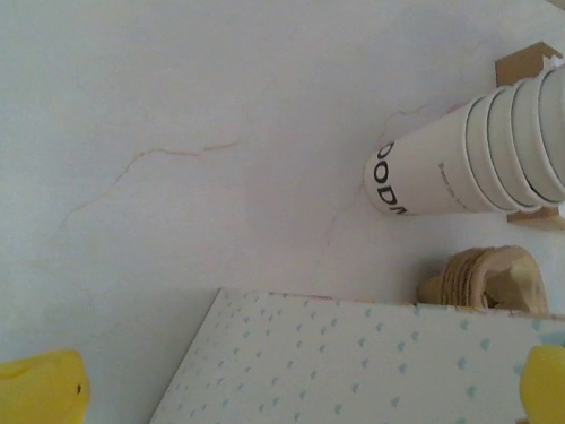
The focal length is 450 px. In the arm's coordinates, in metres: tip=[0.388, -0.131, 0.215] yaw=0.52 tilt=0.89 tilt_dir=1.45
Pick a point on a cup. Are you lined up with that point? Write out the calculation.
Cup: pixel (420, 172)
Where the gripper would land if it went straight down: (98, 331)
Offset right in the image ≈ 0.201 m
Offset up in the image ≈ 0.110 m
Image right, in the arm's axes = (cos(yaw), sin(yaw)) = (cos(0.52), sin(0.52)) = (0.868, 0.497)
Image up, in the arm's axes = (-sin(yaw), cos(yaw)) = (-0.497, 0.868)
Move = offset right × image right + offset up × image up = 0.201 × (0.868, 0.497) + 0.110 × (-0.497, 0.868) = (0.120, 0.195) m
New position = tip + move = (0.388, -0.131) + (0.120, 0.195) = (0.508, 0.064) m
Length of the move = √(0.120² + 0.195²) = 0.229 m
Lined up (within 0.02 m)? 0.229 ≥ 0.02, so no
